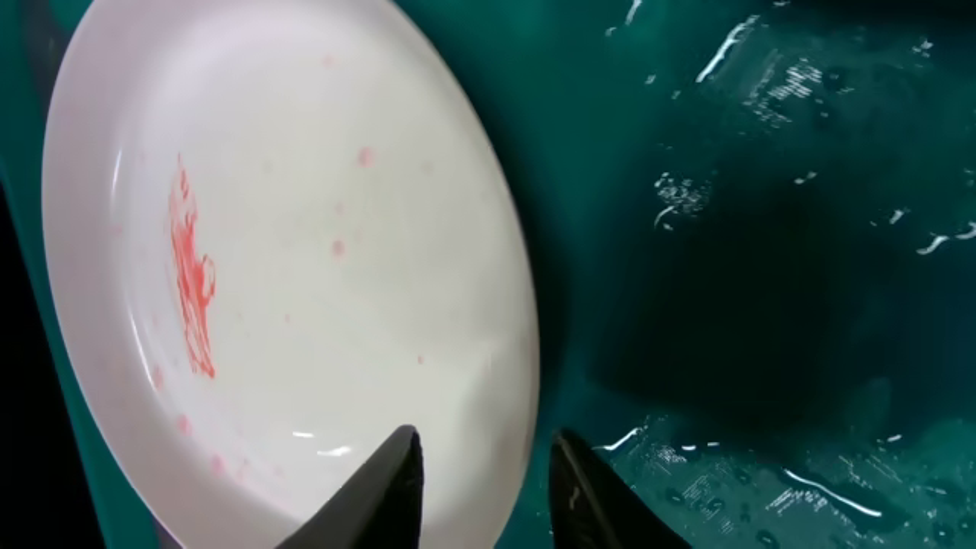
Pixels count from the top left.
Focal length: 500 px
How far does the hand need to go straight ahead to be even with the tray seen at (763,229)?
1.8 cm
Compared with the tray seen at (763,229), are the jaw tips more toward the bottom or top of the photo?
bottom
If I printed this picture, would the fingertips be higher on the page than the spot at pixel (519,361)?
no
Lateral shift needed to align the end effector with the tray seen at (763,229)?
right: 5.4 cm
